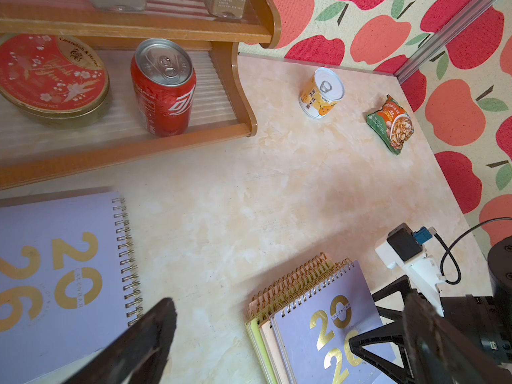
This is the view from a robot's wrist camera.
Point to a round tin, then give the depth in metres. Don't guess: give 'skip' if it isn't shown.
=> (48, 74), 0.247 m
